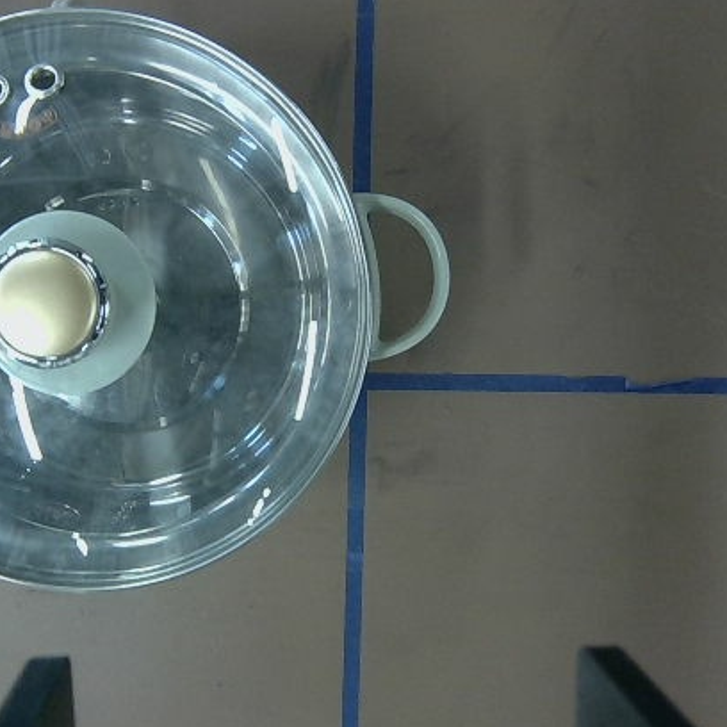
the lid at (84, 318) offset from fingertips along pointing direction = 130 millimeters.
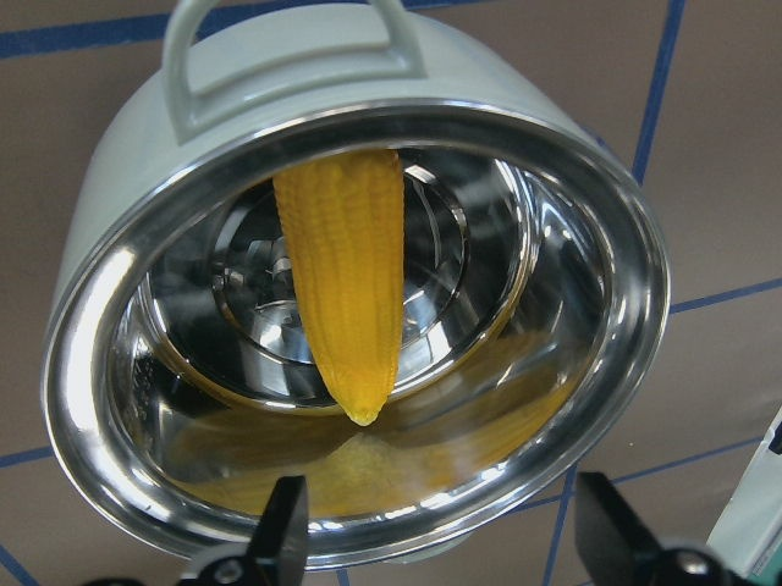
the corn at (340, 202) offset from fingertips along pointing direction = 56 millimeters.
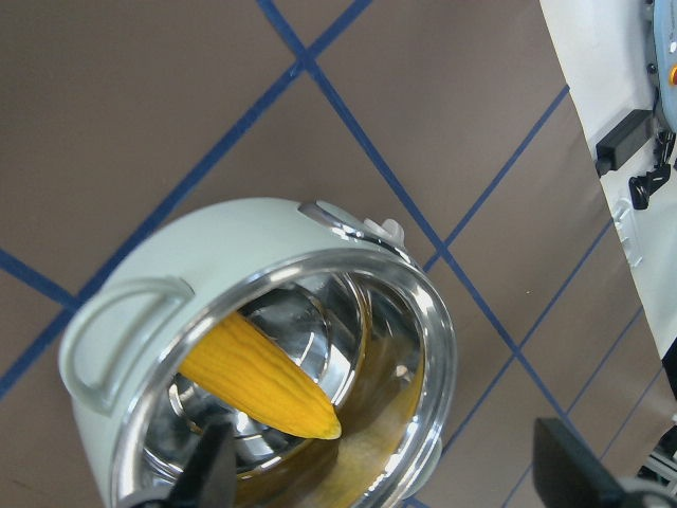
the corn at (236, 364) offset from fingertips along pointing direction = 142 millimeters.
